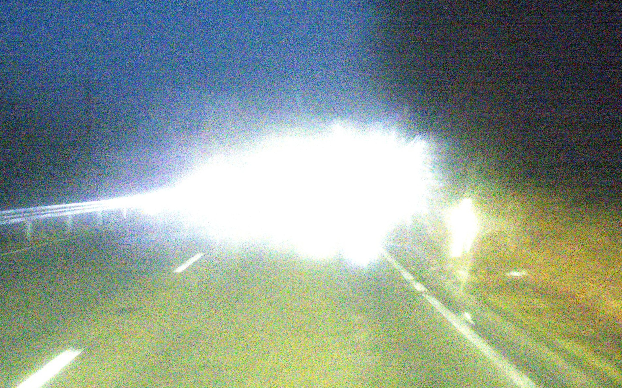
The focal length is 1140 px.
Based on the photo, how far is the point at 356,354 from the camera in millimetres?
9347

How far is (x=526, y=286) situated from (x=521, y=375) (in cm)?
551

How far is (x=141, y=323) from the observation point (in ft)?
35.8

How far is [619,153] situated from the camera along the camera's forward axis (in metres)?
20.9

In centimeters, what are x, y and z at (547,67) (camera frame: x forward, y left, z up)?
(2235, -463, 246)

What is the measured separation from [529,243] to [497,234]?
109cm

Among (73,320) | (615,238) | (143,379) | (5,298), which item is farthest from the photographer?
(615,238)

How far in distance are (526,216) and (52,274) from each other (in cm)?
859

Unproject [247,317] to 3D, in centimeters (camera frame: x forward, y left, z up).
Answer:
(1146, 63, -124)

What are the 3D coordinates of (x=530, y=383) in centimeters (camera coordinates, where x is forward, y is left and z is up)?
(824, -158, -135)

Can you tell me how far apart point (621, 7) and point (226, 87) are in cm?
4185

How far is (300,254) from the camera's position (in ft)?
65.6

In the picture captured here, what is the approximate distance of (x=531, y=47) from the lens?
26.2 m

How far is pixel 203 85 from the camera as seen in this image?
62386 mm

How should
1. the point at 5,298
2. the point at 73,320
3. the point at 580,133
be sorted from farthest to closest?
the point at 580,133, the point at 5,298, the point at 73,320

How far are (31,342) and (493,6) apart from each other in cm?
1834

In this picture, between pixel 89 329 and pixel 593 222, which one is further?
pixel 593 222

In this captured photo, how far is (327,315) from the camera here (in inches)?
464

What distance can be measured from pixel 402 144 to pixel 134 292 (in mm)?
6282

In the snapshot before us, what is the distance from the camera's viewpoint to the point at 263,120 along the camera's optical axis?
6256 centimetres

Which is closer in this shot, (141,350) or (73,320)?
(141,350)

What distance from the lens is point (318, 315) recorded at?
11.9 metres

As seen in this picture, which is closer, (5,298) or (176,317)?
(176,317)
